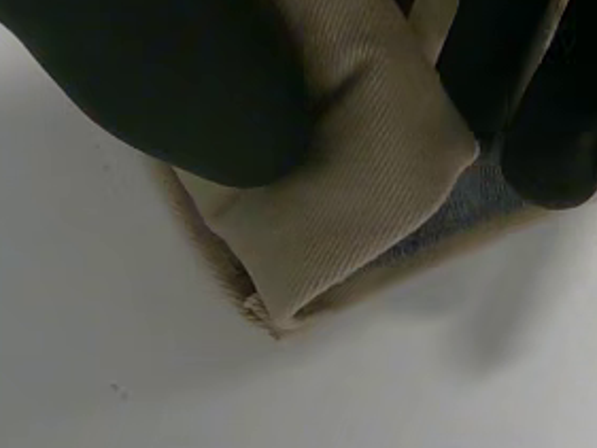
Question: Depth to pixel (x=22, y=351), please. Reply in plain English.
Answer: Pixel (x=22, y=351) has a depth from the camera of 4.8 inches.

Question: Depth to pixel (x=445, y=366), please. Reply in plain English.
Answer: Pixel (x=445, y=366) has a depth from the camera of 5.7 inches.

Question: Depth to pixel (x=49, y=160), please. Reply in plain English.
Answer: Pixel (x=49, y=160) has a depth from the camera of 5.2 inches.

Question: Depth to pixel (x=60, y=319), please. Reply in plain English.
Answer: Pixel (x=60, y=319) has a depth from the camera of 4.9 inches.

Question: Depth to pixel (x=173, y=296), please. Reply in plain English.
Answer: Pixel (x=173, y=296) has a depth from the camera of 5.2 inches.

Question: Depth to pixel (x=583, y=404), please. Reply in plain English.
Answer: Pixel (x=583, y=404) has a depth from the camera of 6.0 inches.

